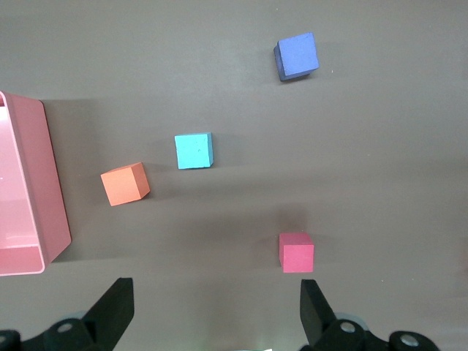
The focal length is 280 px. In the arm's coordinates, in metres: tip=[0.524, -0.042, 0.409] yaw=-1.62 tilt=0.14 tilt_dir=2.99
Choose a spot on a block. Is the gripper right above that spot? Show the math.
Block: pixel (126, 183)
Spot straight below the gripper: (234, 161)
Offset right in the image ~ -0.196 m
Offset up in the image ~ -0.026 m
Image right, in the arm's axes = (cos(yaw), sin(yaw)) = (cos(-1.62), sin(-1.62)) = (-0.049, -0.999)
Image up, in the arm's axes = (-sin(yaw), cos(yaw)) = (0.999, -0.049)
Move = offset right * image right + offset up * image up = -0.196 * (-0.049, -0.999) + (-0.026) * (0.999, -0.049) = (-0.016, 0.197) m
Target = tip + move = (0.524, -0.042) + (-0.016, 0.197) = (0.508, 0.155) m
Distance to move = sqrt((-0.016)**2 + 0.197**2) = 0.198 m
Lined up (within 0.02 m)? 0.198 >= 0.02, so no
